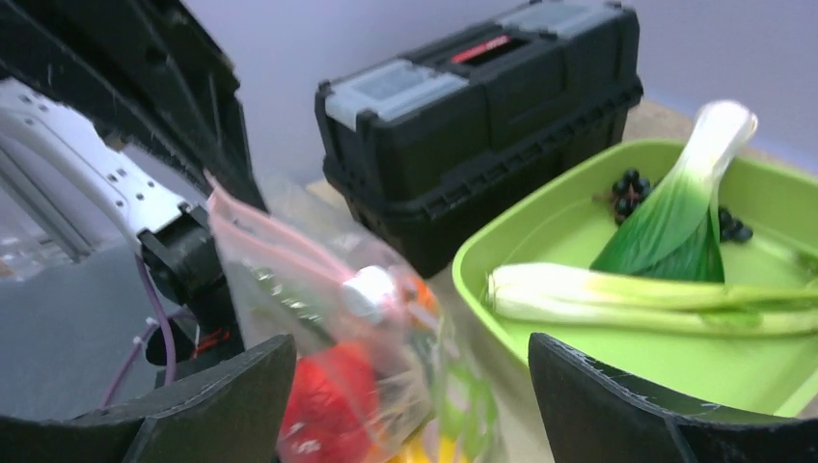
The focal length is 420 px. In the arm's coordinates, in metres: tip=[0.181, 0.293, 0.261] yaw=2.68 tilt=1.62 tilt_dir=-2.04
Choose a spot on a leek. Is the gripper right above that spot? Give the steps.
Leek: at (546, 293)
Going straight down, the gripper lands: below the picture
Error right in the picture ≈ 0.101 m
Error up in the picture ≈ 0.194 m
Picture right, in the arm's axes = (cos(yaw), sin(yaw)) = (cos(2.68), sin(2.68)) = (-0.895, 0.445)
Picture up, in the arm's axes = (-sin(yaw), cos(yaw)) = (-0.445, -0.895)
Move = error right · picture right + error up · picture up = 0.101 · (-0.895, 0.445) + 0.194 · (-0.445, -0.895) = (-0.177, -0.129) m
New position = tip + move = (0.181, 0.293) + (-0.177, -0.129) = (0.004, 0.164) m
Distance to move = √((-0.177)² + (-0.129)²) = 0.219 m
Lined up (within 0.02 m)? 0.219 ≥ 0.02, so no
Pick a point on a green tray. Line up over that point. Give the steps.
Green tray: at (753, 375)
Going straight down, the gripper lands: below the picture
Error right in the picture ≈ 0.256 m
Error up in the picture ≈ 0.104 m
Picture right, in the arm's axes = (cos(yaw), sin(yaw)) = (cos(2.68), sin(2.68)) = (-0.895, 0.445)
Picture up, in the arm's axes = (-sin(yaw), cos(yaw)) = (-0.445, -0.895)
Move = error right · picture right + error up · picture up = 0.256 · (-0.895, 0.445) + 0.104 · (-0.445, -0.895) = (-0.275, 0.021) m
New position = tip + move = (0.181, 0.293) + (-0.275, 0.021) = (-0.094, 0.314) m
Distance to move = √((-0.275)² + 0.021²) = 0.276 m
Lined up before moving (within 0.02 m)? 0.276 ≥ 0.02, so no
